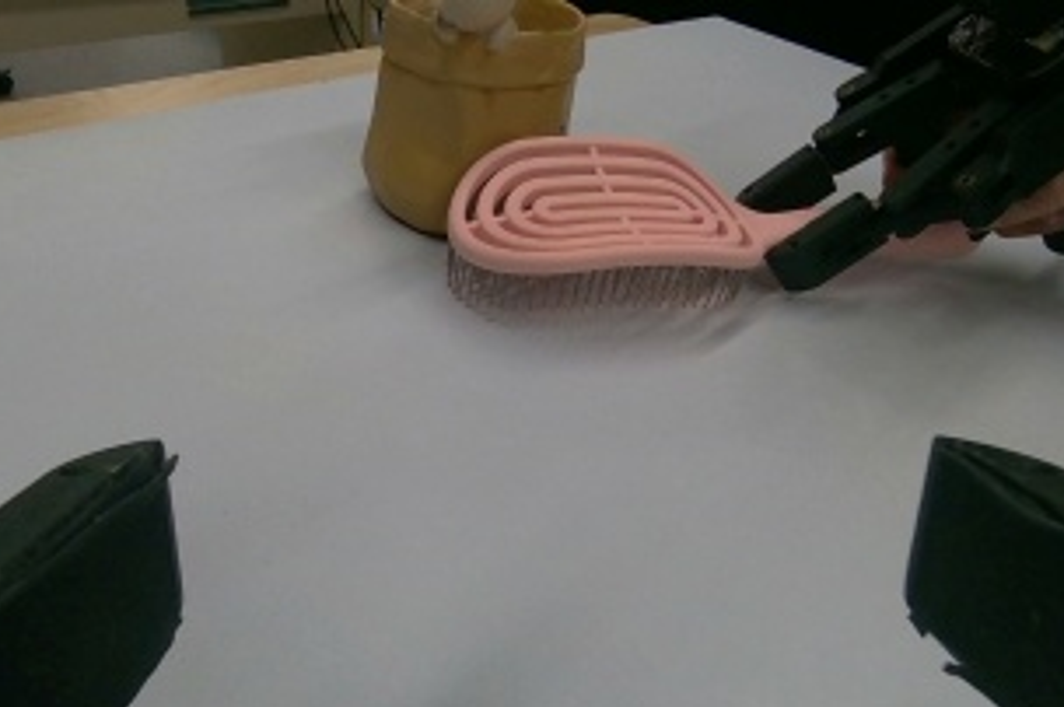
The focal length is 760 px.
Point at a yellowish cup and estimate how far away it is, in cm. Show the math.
Pixel: (463, 113)
Opposite edges: (375, 99), (566, 129)
Apparent size = √((566 − 375)² + (129 − 99)²) = 193 px
Real size ≈ 7.5 cm
Depth = focal length × real size ÷ apparent size = 760 × 7.5 ÷ 193 = 29.5 cm
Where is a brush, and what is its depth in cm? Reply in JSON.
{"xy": [603, 218], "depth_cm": 26.7}
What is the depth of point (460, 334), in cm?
26.1
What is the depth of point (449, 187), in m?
0.290
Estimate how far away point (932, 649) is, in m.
0.184
